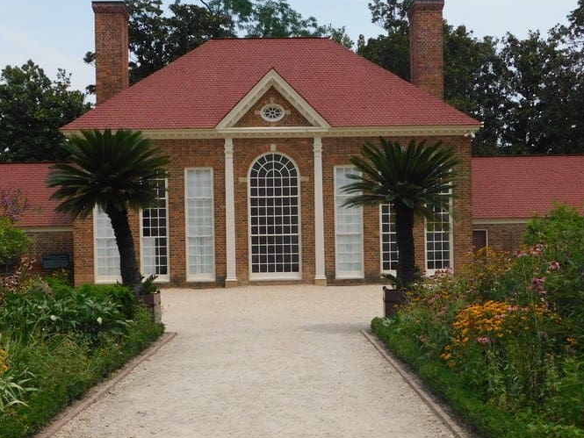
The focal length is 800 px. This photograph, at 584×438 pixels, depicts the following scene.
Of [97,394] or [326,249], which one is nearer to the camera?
[97,394]

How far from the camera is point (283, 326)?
16.2m

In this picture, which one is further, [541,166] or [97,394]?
[541,166]

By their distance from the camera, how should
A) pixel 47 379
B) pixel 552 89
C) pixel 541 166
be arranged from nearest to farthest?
pixel 47 379, pixel 541 166, pixel 552 89

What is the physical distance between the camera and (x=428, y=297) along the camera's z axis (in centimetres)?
1305

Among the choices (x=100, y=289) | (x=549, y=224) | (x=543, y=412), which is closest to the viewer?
(x=543, y=412)

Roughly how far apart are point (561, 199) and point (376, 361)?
776 inches

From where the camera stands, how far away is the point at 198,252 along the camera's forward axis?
86.0 feet

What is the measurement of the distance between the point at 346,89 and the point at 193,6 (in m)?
18.6

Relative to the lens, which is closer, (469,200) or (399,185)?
(399,185)

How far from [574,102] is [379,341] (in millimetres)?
32747

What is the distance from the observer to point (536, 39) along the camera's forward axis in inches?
1830

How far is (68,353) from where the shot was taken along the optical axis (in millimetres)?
9776

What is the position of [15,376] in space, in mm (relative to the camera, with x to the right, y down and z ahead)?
(-2911, 1654, 8416)

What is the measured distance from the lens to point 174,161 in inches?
1034

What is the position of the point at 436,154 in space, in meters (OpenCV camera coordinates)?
(2.81, -1.24, 15.63)

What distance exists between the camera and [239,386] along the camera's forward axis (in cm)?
999

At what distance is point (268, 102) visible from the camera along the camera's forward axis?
2606cm

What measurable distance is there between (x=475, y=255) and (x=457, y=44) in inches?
1405

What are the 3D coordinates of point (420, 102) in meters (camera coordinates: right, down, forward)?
(4.31, -3.92, 27.16)

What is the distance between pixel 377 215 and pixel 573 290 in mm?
19795

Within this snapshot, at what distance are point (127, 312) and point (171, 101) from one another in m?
14.7

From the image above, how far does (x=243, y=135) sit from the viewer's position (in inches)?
1025
